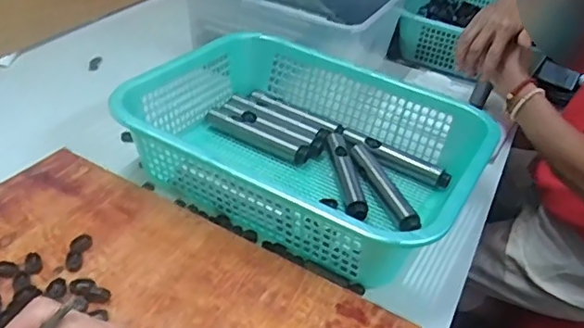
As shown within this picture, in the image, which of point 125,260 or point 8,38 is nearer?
point 125,260

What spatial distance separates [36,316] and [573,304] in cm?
78.8

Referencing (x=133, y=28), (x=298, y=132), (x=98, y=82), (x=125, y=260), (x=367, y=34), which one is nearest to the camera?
(x=125, y=260)

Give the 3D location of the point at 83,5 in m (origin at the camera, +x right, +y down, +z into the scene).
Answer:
(-0.361, -0.276, 0.946)

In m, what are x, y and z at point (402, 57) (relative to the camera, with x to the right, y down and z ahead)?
(0.210, -0.201, 1.034)

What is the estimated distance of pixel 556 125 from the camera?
714 millimetres

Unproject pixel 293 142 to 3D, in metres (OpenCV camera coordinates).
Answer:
(0.002, -0.028, 0.706)

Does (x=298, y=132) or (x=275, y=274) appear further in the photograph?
(x=298, y=132)

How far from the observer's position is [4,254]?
0.519m

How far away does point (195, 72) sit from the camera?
731mm

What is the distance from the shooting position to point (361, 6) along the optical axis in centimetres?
107.9

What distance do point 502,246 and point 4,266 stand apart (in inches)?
27.75

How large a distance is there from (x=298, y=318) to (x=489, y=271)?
0.500 metres

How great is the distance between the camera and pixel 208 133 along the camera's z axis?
0.725 meters

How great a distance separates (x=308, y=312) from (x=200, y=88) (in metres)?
0.371

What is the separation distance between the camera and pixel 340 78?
737 millimetres

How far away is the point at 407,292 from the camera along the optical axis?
0.549 metres

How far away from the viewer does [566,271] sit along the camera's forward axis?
2.666ft

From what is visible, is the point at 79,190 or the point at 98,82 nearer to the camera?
the point at 79,190

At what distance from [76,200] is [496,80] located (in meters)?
0.595

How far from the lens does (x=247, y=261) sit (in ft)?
1.810

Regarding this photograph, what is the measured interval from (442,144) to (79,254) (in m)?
0.448

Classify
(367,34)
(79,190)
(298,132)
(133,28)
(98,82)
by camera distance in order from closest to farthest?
1. (79,190)
2. (298,132)
3. (98,82)
4. (133,28)
5. (367,34)
